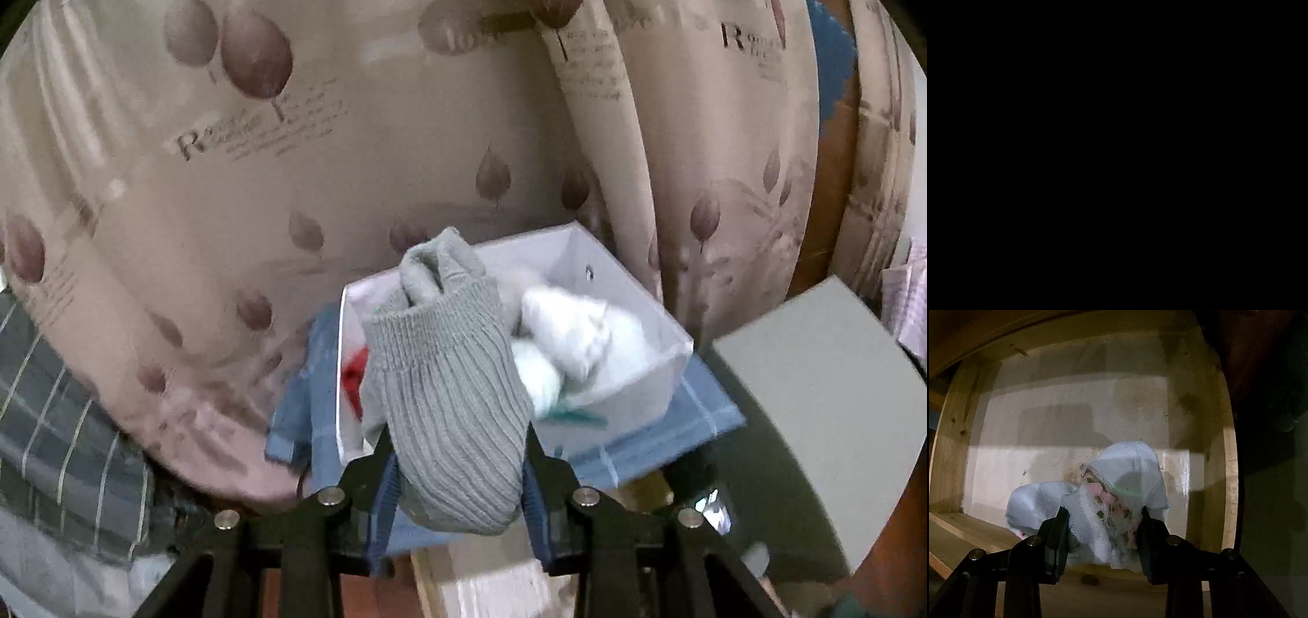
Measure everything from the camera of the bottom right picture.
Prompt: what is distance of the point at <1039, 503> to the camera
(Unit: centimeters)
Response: about 12.2 cm

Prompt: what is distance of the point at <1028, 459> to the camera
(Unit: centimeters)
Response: about 22.9 cm

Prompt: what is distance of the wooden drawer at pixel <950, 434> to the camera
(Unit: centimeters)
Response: about 21.5 cm

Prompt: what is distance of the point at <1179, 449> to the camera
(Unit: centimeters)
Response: about 19.9 cm

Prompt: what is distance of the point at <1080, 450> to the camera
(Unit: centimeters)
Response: about 21.8 cm

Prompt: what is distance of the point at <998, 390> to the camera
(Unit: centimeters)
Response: about 26.0 cm

